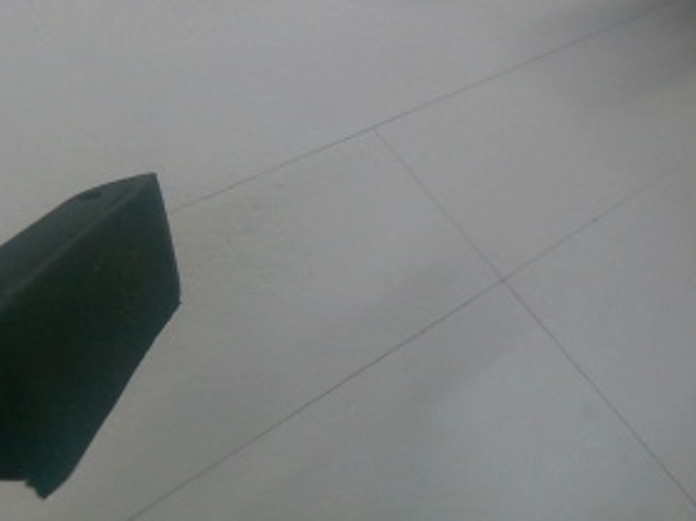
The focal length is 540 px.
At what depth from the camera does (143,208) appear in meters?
0.080

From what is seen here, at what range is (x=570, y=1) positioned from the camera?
0.308 metres

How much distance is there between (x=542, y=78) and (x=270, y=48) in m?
0.140

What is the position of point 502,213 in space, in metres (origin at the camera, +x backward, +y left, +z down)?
(-0.227, -0.067, -0.020)

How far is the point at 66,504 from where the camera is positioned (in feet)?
0.544

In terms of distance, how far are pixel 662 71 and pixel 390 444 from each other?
0.833 feet

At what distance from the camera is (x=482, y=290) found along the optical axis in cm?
20.8

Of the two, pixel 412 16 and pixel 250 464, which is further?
pixel 412 16

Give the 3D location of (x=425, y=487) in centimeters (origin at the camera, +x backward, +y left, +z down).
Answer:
(-17.1, -2.5, 7.2)

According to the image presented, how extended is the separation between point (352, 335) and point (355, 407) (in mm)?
26

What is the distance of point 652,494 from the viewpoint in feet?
0.565

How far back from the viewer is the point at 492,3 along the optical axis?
0.988ft

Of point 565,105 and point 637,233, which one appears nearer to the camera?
point 637,233

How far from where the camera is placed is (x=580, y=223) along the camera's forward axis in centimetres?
22.6

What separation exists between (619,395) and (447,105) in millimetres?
151

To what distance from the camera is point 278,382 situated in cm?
18.6

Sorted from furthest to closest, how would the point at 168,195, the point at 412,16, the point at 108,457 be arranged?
the point at 412,16 > the point at 168,195 > the point at 108,457

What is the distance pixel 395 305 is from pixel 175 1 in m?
0.200

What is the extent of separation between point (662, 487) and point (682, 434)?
2.1cm

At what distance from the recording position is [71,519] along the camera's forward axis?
0.538ft

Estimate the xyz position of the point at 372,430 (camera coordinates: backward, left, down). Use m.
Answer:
(-0.180, -0.009, 0.056)

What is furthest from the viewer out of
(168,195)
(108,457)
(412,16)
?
(412,16)

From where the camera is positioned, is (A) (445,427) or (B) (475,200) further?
(B) (475,200)
